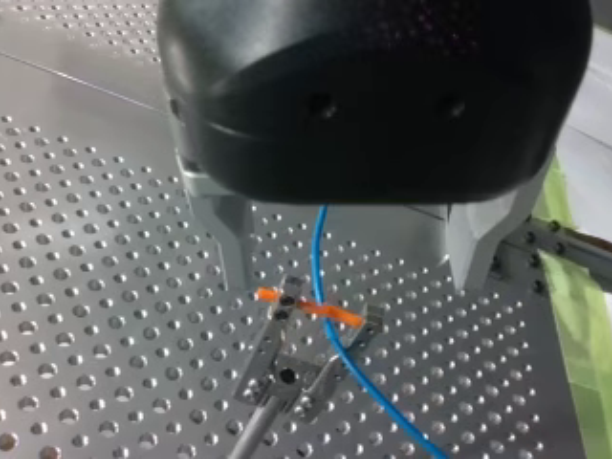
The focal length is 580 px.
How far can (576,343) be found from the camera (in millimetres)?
441

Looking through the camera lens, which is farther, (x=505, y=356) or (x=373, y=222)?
(x=373, y=222)

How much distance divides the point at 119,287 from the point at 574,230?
16.50 inches

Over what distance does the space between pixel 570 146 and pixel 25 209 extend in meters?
0.573

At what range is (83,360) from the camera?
307mm

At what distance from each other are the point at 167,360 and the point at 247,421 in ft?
0.184

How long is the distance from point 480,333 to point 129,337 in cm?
24.2

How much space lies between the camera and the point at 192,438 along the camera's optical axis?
29.6 centimetres

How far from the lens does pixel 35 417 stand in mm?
279

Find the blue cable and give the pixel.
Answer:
(316, 251)

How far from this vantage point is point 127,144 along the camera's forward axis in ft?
1.420

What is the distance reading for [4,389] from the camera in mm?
284

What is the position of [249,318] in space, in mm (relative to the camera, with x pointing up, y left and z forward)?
(-55, 35, 361)

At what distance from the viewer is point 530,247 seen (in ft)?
1.671

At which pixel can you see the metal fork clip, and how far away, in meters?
(291,373), 0.201 meters

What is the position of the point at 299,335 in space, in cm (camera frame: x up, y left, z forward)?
(-6.7, 0.4, 36.2)

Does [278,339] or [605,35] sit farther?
[605,35]

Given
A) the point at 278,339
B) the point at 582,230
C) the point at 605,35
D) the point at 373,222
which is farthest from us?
the point at 605,35

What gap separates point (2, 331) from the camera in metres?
0.304
